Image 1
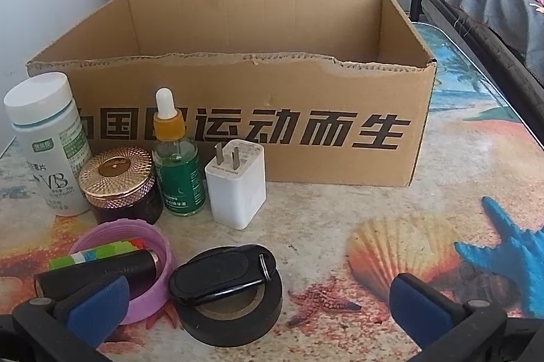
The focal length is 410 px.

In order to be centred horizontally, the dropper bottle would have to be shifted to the right.
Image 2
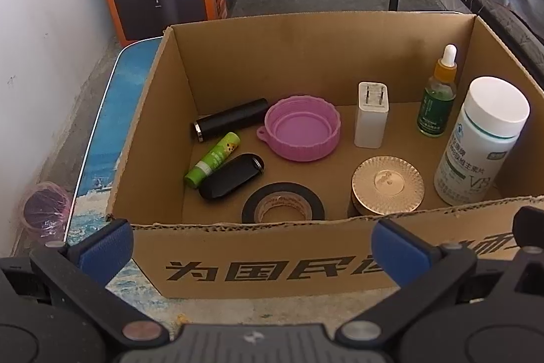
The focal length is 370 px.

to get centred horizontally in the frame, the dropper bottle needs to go left.
